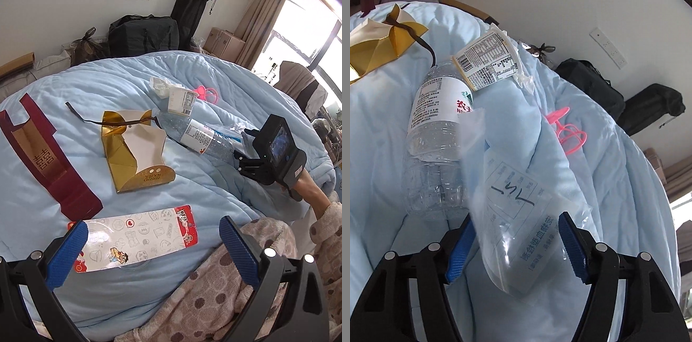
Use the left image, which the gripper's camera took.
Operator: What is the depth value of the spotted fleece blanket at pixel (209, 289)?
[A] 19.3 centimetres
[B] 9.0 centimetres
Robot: A
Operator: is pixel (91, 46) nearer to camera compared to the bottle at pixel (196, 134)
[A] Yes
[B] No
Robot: B
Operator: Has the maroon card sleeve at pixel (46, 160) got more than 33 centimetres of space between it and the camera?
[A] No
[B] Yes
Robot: A
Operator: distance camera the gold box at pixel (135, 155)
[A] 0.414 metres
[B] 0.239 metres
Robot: B
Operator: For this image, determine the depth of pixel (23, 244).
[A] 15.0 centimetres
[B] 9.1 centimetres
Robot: A
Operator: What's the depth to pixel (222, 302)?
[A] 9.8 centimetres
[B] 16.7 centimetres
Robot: B
